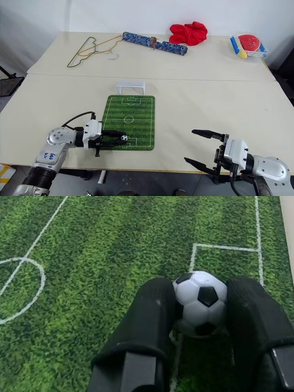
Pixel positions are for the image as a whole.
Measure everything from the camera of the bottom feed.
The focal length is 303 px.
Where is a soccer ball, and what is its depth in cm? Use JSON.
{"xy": [200, 301], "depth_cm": 9.2}
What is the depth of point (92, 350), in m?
0.104
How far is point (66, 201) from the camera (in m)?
0.171
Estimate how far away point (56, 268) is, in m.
0.133
